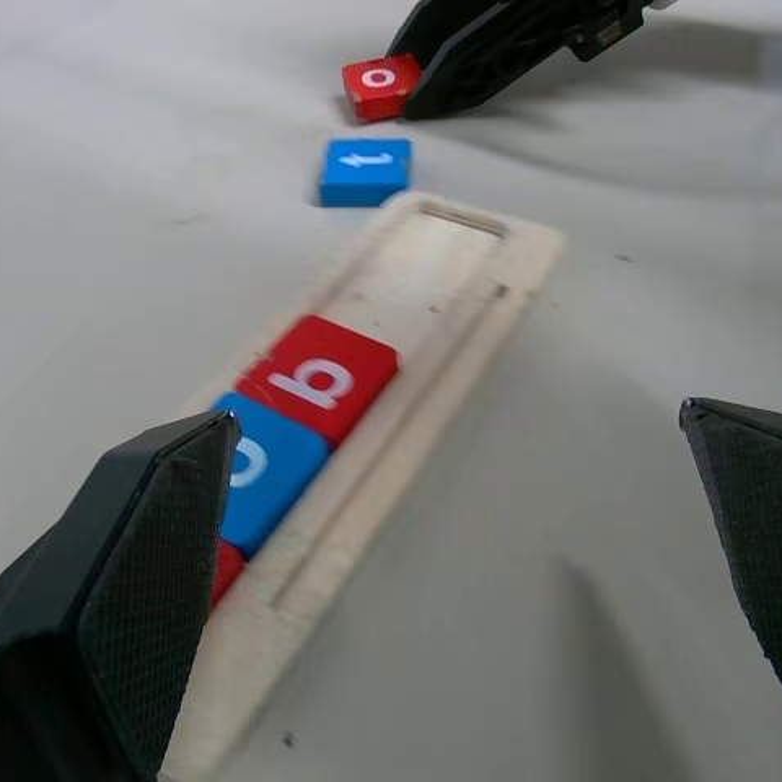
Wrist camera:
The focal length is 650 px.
### width of the blue block at pixel (367, 170)? I need it in millimeters.
~29mm

### how far apart the blue block at pixel (367, 170) and the red block at pixel (325, 373)
I need it in millimeters.
~93mm

